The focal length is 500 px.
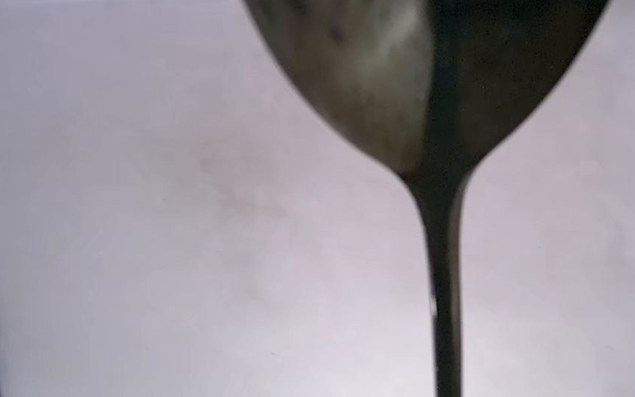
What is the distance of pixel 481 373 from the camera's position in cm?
21.6

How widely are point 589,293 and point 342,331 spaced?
11.4 centimetres

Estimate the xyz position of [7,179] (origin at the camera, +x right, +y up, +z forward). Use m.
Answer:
(-0.138, 0.007, 0.282)

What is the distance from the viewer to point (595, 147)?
18.3 centimetres

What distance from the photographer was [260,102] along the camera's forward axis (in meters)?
0.23

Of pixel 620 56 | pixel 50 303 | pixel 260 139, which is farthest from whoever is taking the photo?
pixel 50 303

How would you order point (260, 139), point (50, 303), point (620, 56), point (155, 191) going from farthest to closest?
1. point (50, 303)
2. point (155, 191)
3. point (260, 139)
4. point (620, 56)

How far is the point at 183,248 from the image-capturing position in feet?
0.84

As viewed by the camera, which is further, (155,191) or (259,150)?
(155,191)

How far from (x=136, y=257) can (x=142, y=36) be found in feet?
0.31

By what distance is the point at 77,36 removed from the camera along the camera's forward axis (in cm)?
25.5

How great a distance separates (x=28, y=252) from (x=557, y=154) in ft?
0.83

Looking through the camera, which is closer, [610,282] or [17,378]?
[610,282]

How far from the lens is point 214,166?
243 mm

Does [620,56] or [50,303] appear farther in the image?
[50,303]

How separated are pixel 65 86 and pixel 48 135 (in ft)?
0.08

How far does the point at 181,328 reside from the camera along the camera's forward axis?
266mm

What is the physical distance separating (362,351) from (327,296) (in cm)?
2.9

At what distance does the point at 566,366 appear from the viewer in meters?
0.20

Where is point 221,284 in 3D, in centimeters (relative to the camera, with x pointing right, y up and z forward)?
(-4.1, -3.8, 25.3)

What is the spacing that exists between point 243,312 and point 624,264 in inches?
6.90

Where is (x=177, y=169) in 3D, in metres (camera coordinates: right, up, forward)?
(-0.058, 0.011, 0.250)

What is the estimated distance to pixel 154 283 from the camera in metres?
0.27
